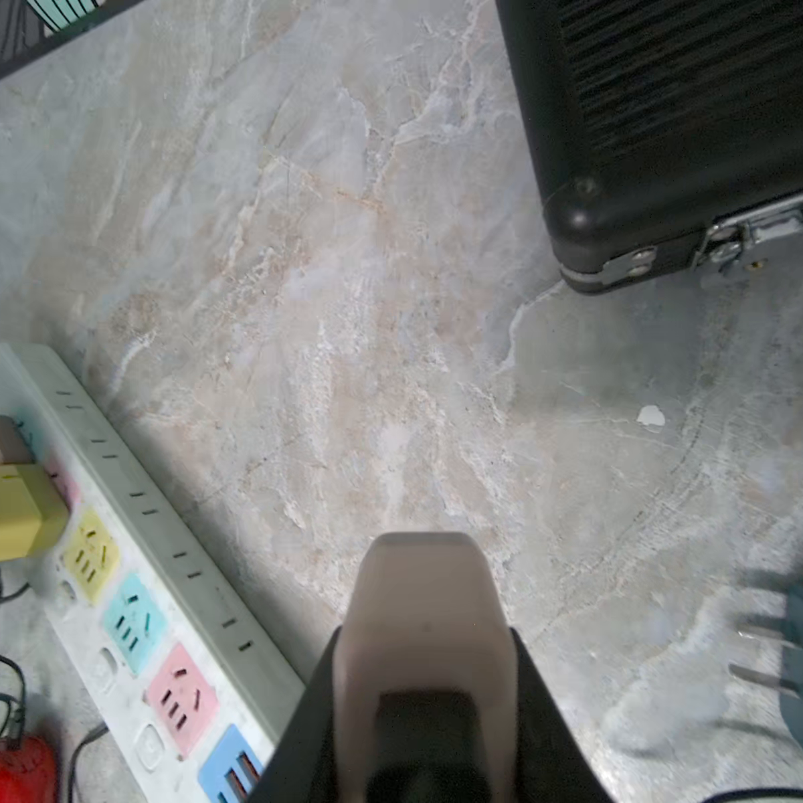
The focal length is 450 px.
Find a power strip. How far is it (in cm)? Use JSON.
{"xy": [191, 681], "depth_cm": 19.8}
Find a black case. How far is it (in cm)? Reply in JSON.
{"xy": [695, 110], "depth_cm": 10.6}
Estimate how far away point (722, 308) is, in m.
0.158
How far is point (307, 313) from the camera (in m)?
0.223
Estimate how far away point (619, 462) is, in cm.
16.7
